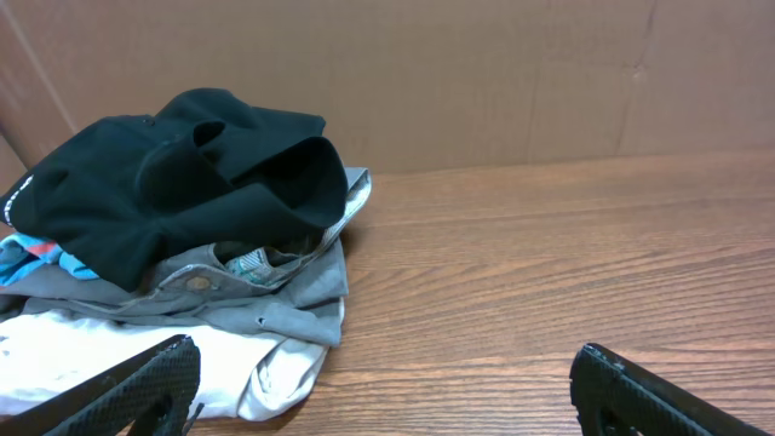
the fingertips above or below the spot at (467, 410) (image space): Above.
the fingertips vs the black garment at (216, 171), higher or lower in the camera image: Lower.
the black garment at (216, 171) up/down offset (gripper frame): 2.1 centimetres down.
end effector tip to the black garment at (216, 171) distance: 23.5 centimetres.
